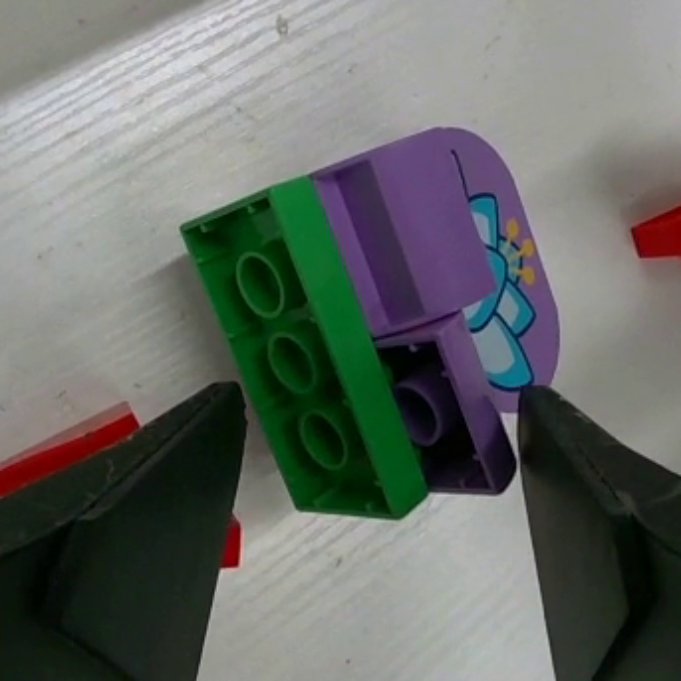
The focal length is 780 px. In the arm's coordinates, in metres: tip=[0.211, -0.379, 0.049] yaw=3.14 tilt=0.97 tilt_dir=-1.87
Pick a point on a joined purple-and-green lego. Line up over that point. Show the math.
Joined purple-and-green lego: pixel (380, 328)
Where the gripper would land: (390, 401)
Error right in the picture ≈ -0.005 m
Error up in the picture ≈ 0.014 m
Picture right, in the arm's axes = (cos(yaw), sin(yaw)) = (cos(3.14), sin(3.14)) = (-1.000, 0.002)
Picture up, in the arm's axes = (-sin(yaw), cos(yaw)) = (-0.002, -1.000)
Move = error right * picture right + error up * picture up = -0.005 * (-1.000, 0.002) + 0.014 * (-0.002, -1.000) = (0.005, -0.014) m
Goal = tip + move = (0.211, -0.379) + (0.005, -0.014) = (0.216, -0.393) m
Distance to move = sqrt(0.005^2 + (-0.014)^2) = 0.015 m
Lined up already (within 0.02 m)? 0.015 < 0.02, so yes
